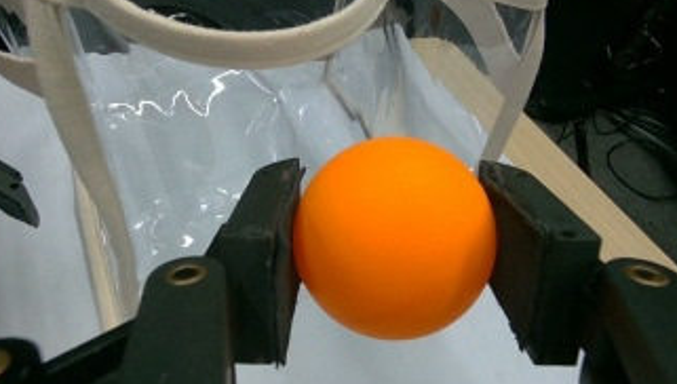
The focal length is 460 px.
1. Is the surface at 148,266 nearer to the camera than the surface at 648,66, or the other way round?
For the surface at 648,66 versus the surface at 148,266, closer to the camera is the surface at 148,266.
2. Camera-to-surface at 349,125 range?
From where the picture was taken, the surface at 349,125 is about 0.411 m away.
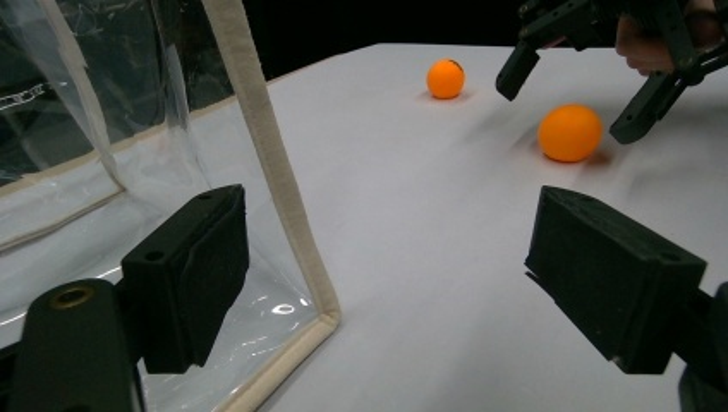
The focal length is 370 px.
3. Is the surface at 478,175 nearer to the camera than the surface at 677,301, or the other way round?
For the surface at 677,301 versus the surface at 478,175, closer to the camera is the surface at 677,301.
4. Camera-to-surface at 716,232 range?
From where the picture was taken, the surface at 716,232 is about 0.194 m away.
